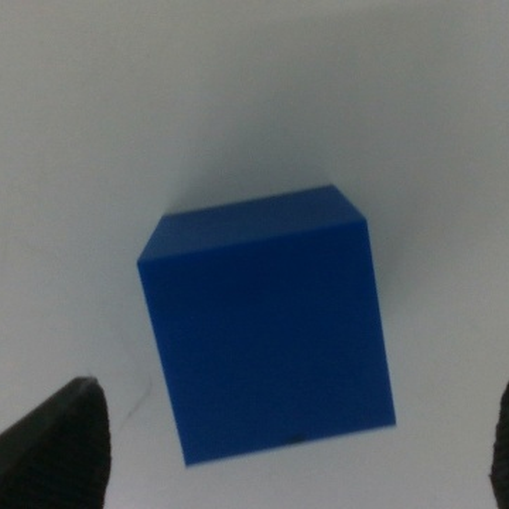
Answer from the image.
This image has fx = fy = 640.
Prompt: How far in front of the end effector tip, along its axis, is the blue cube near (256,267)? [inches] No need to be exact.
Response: roughly 1 in

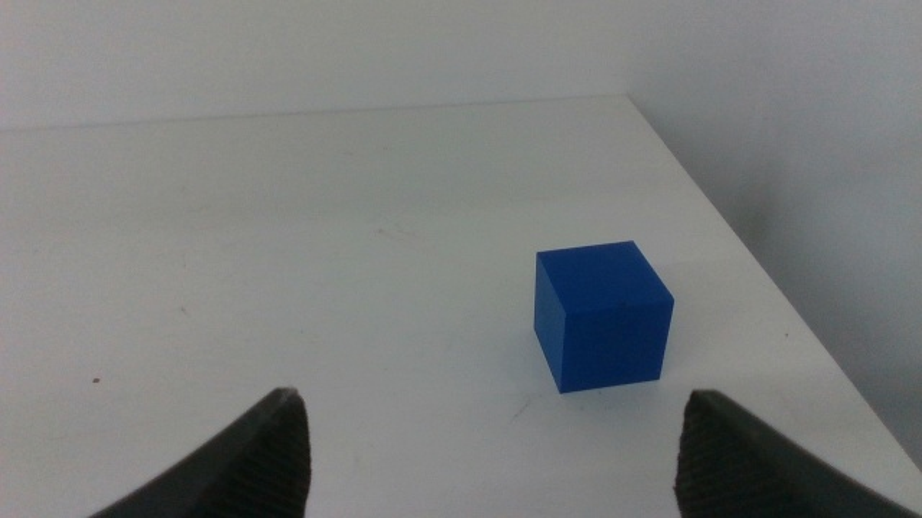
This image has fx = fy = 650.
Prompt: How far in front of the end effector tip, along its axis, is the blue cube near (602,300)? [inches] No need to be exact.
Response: roughly 7 in

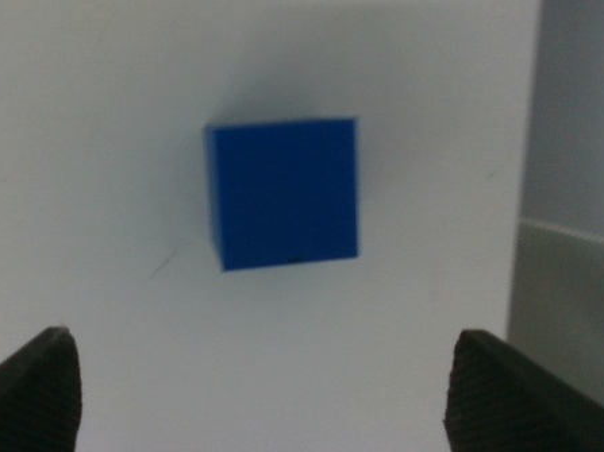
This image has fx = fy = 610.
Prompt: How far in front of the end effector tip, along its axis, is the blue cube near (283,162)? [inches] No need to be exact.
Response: roughly 4 in

